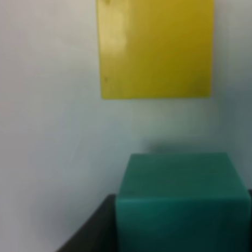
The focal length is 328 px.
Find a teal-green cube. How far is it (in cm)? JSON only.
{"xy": [182, 201], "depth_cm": 10.2}
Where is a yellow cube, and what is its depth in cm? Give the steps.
Position in the image: (156, 47)
Edge pixels: (99, 47), (212, 47)
Apparent size = 212 - 99 = 113 px
Real size ≈ 4.0 cm
Depth = focal length · real size / apparent size = 328 · 4.0 / 113 = 11.6 cm
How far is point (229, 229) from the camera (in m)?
0.10
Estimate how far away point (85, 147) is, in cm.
16.0
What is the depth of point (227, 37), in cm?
15.2
